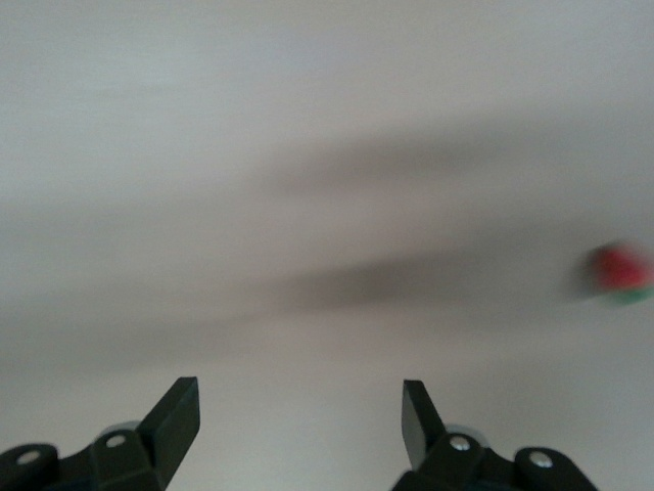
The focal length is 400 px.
**Question:** How far away from the viewer does the spot at (99,189) sit? Round it.
**Answer:** approx. 25 cm

**Question:** Estimate, in the real 3D scene, the distance from the spot at (197,162) to the spot at (530,260). Round it.
**Answer:** approx. 23 cm

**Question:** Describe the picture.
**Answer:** Two black gripper fingers point toward a plain pale surface with soft shadows, and a blurry red and green object sits at the right edge.

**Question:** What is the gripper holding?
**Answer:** Nothing, it's empty

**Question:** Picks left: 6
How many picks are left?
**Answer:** There are 6 picks left.

**Question:** What's the as-the-crow-flies distance from the blurred strawberry at (617,273) to the spot at (99,189)? Round it.
**Answer:** approx. 34 cm

